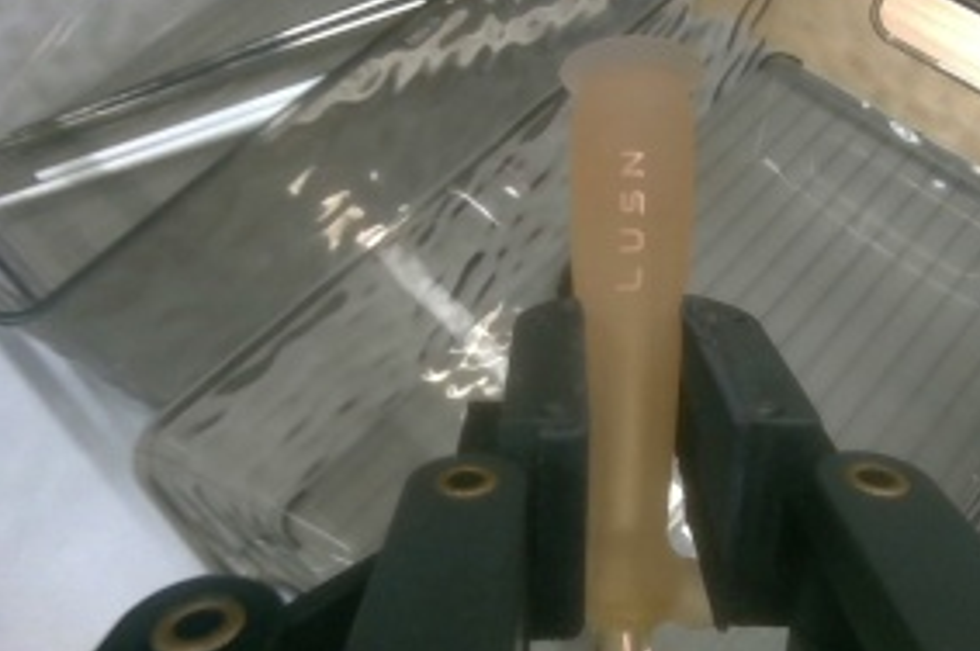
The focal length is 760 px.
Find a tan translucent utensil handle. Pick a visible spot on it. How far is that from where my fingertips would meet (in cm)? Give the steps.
Where the fingertips would meet: pixel (623, 353), depth ≈ 11.2 cm
Tan translucent utensil handle: pixel (631, 74), depth ≈ 9.0 cm
Ahead = object depth - fingertip depth = 9.0 - 11.2 = -2.2 cm
Right of the fingertips ≈ -0.1 cm
Down from the fingertips ≈ -3.5 cm
Total distance = sqrt(ahead^2 + right^2 + down^2) = sqrt((-2.2)^2 + (-0.1)^2 + (-3.5)^2) = 4.1 cm
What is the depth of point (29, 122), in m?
0.30
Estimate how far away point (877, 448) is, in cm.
22.8
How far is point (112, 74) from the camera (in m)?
0.31
